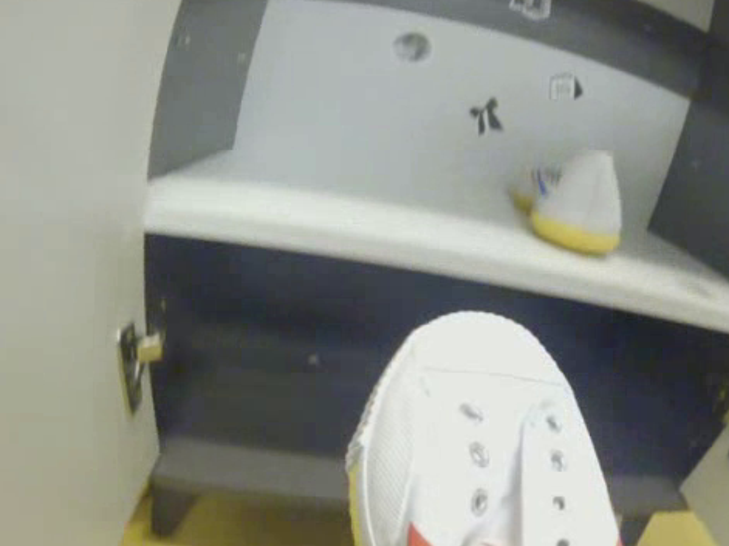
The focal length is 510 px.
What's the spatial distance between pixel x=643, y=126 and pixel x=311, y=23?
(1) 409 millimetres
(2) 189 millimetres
(2)
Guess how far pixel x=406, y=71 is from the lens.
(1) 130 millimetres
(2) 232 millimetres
(2)
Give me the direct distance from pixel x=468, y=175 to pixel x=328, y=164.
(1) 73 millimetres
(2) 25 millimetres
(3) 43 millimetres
(1)
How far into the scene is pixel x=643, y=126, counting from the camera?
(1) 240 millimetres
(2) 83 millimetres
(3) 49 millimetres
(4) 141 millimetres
(1)
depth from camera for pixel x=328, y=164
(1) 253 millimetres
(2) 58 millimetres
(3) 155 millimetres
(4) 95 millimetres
(1)
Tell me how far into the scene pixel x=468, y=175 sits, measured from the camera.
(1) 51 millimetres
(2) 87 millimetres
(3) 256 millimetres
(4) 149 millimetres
(3)
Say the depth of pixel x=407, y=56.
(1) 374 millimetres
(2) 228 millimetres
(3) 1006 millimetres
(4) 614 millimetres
(2)
